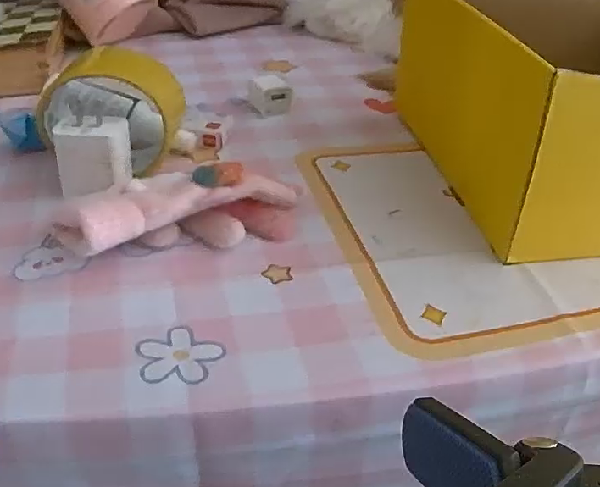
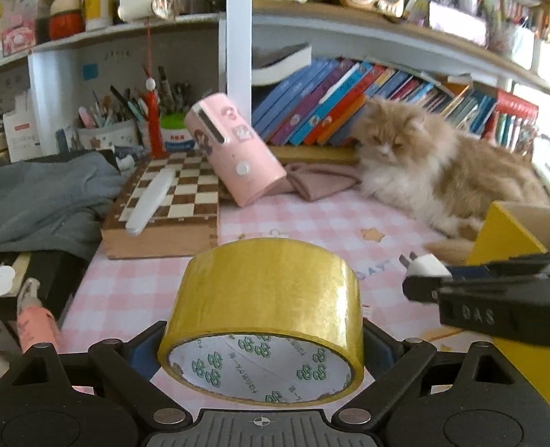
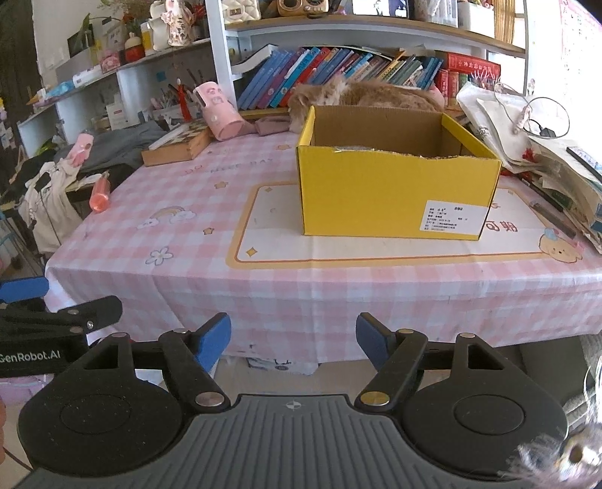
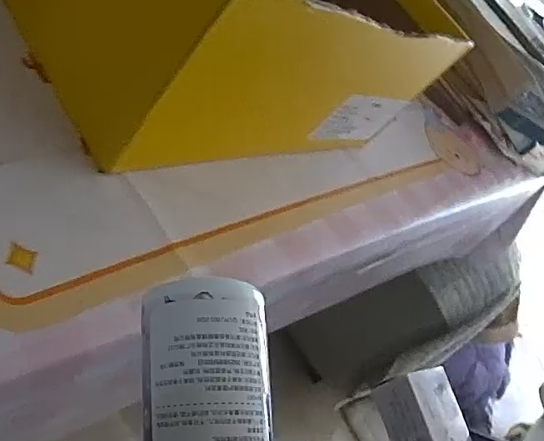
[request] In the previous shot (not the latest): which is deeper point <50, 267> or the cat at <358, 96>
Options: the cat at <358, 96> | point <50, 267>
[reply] the cat at <358, 96>
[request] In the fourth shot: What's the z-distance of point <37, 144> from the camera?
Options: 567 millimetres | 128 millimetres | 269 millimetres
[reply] 269 millimetres
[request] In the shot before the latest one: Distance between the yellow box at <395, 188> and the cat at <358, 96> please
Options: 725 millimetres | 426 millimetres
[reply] 426 millimetres
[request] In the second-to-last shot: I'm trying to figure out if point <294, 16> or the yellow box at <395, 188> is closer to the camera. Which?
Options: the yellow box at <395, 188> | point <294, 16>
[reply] the yellow box at <395, 188>
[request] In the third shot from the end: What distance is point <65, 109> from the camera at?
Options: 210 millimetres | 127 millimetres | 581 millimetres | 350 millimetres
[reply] 581 millimetres
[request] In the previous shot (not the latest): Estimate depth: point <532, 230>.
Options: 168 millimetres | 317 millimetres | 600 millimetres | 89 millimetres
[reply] 317 millimetres
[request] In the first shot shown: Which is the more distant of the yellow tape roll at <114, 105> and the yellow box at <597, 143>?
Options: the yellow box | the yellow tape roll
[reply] the yellow tape roll
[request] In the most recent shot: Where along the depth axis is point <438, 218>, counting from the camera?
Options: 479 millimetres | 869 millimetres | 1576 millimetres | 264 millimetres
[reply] 479 millimetres
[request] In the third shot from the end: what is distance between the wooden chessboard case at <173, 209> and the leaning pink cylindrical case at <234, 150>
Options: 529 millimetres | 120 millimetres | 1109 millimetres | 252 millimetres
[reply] 120 millimetres
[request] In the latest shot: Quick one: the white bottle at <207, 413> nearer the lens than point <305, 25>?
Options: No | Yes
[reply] Yes
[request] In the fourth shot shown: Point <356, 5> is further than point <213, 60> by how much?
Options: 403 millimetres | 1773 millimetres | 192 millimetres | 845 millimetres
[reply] 192 millimetres
